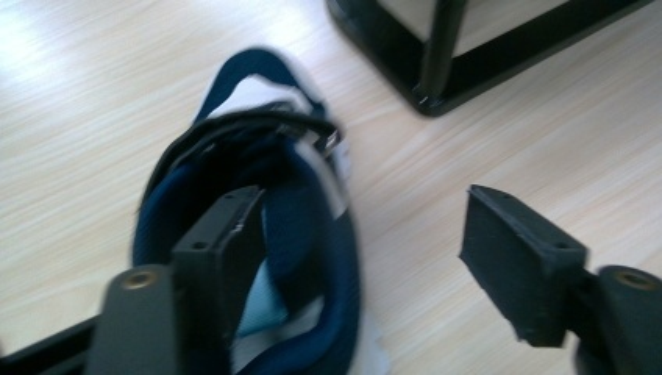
What's the camera depth reading for the spot at pixel (x=278, y=164) in cm? A rough figure will do. Number only. 18
Say the depth of the spot at pixel (x=38, y=121). Give it in cm. A rough figure will do. Number only. 25
What's the length of the vector from the spot at pixel (x=355, y=216) to the spot at pixel (x=3, y=233) in cm? A rough figure will do. Number only. 22
Is the spot at pixel (x=355, y=216) farther from the camera than the spot at pixel (x=105, y=19), or is it the other way around? spot at pixel (x=105, y=19)
Quick one: depth of the spot at pixel (x=27, y=221) in cm? A rough figure will do. Number only. 21
Could you tell me how far apart the spot at pixel (x=38, y=121) and the spot at pixel (x=603, y=114) really are in cm? A rough figure will do. Number only. 40
Find the distance between the spot at pixel (x=603, y=114) and the camera. Give it in cm. A rough figure will do. Number only. 22
